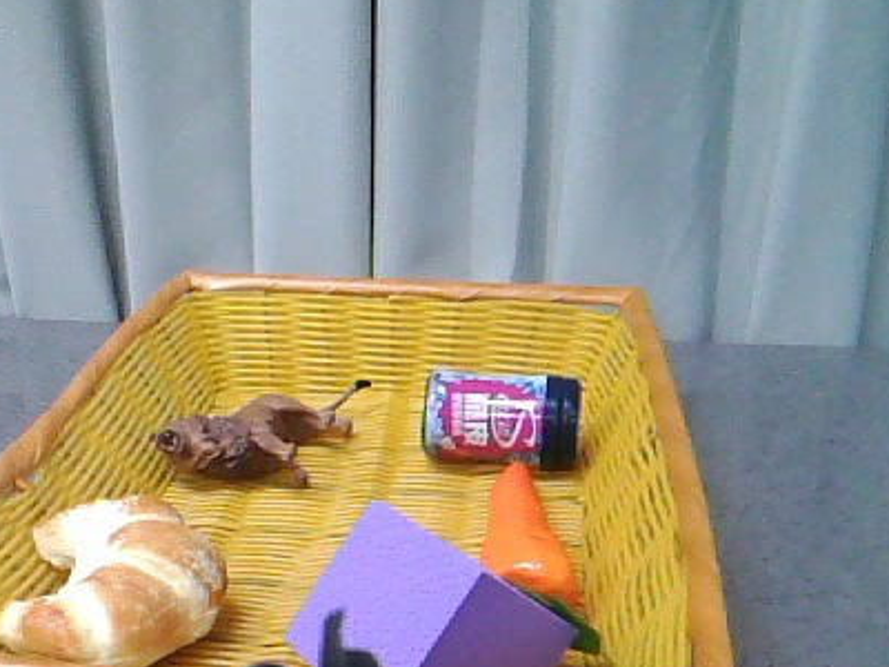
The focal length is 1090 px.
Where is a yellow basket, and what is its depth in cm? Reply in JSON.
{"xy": [218, 341], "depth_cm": 67.0}
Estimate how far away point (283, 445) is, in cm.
55.5
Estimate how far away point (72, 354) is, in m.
0.781
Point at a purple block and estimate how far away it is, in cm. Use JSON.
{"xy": [456, 636], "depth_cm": 34.2}
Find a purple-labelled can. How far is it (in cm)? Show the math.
Position in the image: (481, 414)
Edges: (424, 411), (579, 425)
Size in the image = √((579 - 424)² + (425 - 411)²) = 156 px
Real size ≈ 7.8 cm
Distance = focal length · real size / size in the image = 1090 · 7.8 / 156 = 54.5 cm
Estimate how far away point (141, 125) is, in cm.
76.6
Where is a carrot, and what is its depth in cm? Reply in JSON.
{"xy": [525, 552], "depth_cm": 43.4}
